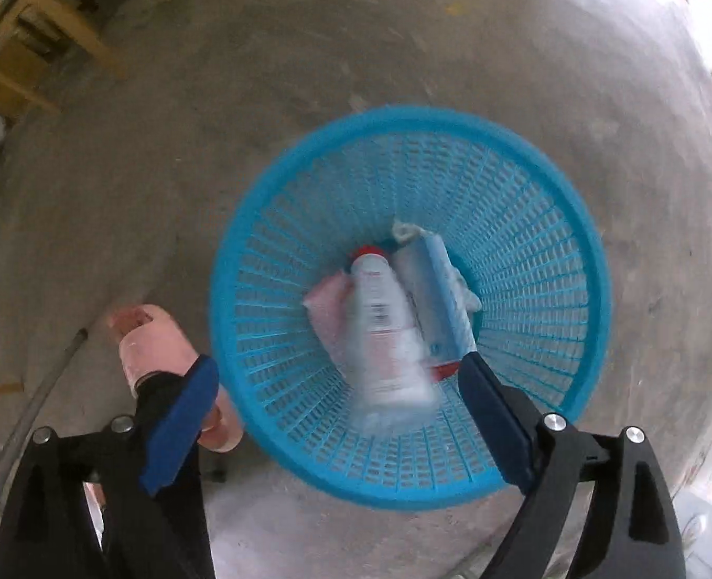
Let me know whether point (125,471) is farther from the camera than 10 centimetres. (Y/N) N
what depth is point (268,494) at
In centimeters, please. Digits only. 41.3
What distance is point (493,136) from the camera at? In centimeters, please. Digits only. 18.6
